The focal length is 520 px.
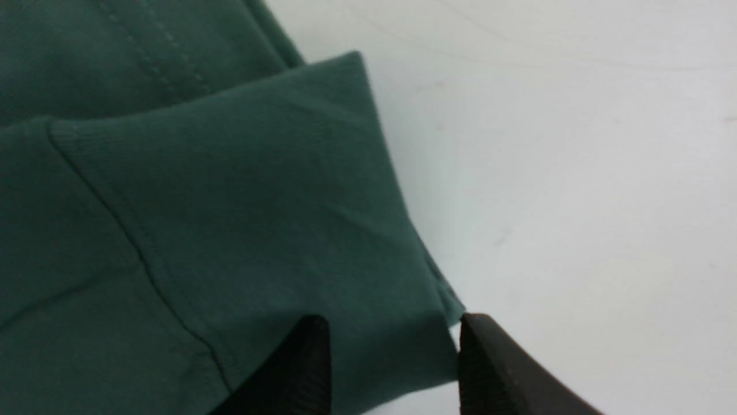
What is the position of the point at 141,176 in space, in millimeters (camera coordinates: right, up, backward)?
(-46, 8, -101)

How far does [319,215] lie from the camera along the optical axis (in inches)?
4.29

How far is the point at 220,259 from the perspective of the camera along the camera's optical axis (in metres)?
0.112

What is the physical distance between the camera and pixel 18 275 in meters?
0.107

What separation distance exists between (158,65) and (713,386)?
0.183 meters

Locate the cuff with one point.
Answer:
(259, 202)

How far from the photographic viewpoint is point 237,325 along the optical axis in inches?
4.64

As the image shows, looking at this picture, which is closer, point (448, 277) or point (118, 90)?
point (118, 90)

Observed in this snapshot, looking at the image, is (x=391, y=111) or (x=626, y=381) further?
(x=626, y=381)

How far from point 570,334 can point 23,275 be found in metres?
0.135

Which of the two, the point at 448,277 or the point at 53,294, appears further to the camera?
the point at 448,277

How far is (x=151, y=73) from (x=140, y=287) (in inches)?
1.77

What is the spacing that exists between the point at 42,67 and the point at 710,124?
0.145 meters

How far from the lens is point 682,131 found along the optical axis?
126 mm

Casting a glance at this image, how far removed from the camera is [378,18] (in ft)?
0.343

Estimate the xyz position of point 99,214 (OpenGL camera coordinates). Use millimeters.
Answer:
(-55, 0, -104)

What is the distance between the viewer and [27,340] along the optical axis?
0.113m

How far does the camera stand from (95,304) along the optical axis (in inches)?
4.45
